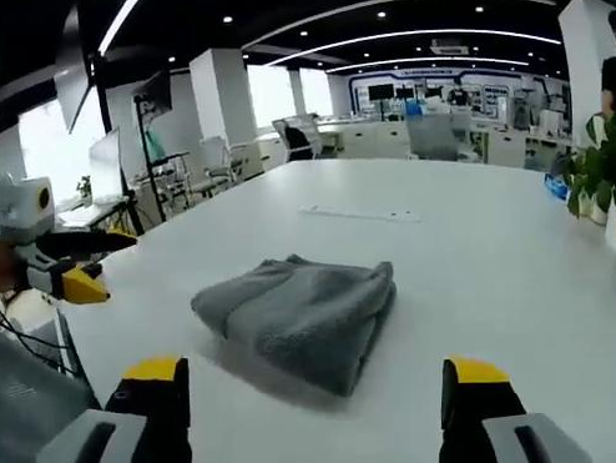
I'd like the distance from the camera to point x=173, y=149. Round it. Say it as you would aloud. Answer: Four hundred twenty-eight centimetres.
Where along the depth axis is point x=379, y=126, counting from the camera? Round it. Say it as you would aloud. Answer: Two hundred sixty-two centimetres.
Checking: how far is point x=282, y=85 from my camera right now? Round it. Say it as you would aloud. Answer: Five hundred sixty-seven centimetres.
What depth would a depth sensor at the camera report for point x=146, y=132? Round it. Say it as you would aloud. Answer: One hundred sixty-two centimetres.
